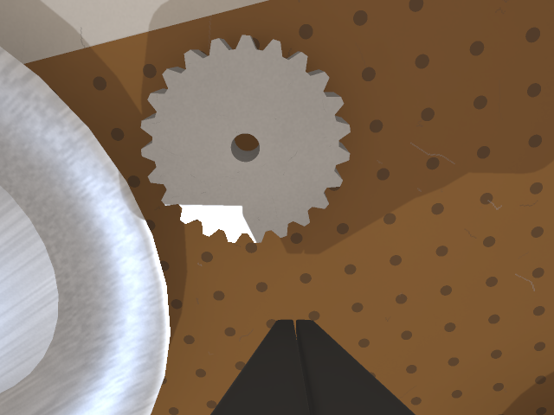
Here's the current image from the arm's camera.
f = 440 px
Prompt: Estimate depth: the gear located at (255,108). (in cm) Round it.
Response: 11

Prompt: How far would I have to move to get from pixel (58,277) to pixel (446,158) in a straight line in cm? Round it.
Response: 12

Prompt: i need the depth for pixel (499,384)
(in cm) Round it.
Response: 16

